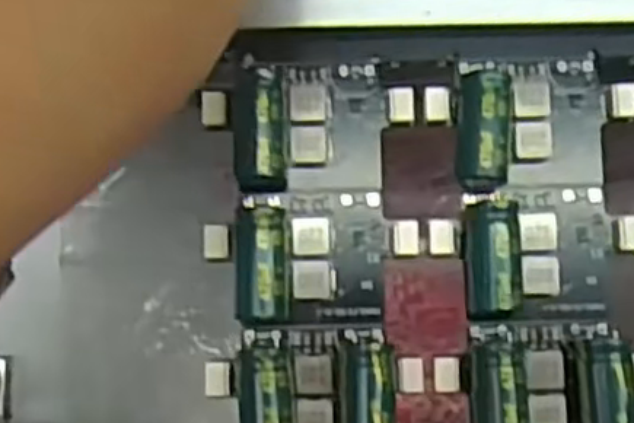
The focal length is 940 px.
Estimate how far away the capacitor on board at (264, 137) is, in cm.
17.7
